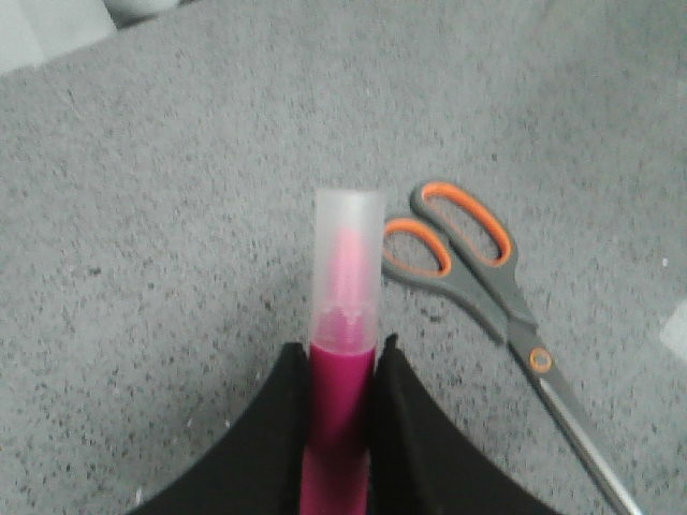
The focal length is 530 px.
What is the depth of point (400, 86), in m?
0.378
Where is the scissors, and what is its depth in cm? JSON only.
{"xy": [478, 281], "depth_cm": 28.9}
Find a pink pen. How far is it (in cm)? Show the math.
Position in the image: (349, 227)
Edges: (310, 351), (373, 355)
Size in pixels = √((373 - 310)² + (355 - 351)²) = 63 px
Physical size ≈ 1.3 cm
Distance = focal length · physical size / size in pixels = 530 · 1.3 / 63 = 10.9 cm
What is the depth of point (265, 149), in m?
0.332
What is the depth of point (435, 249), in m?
0.297
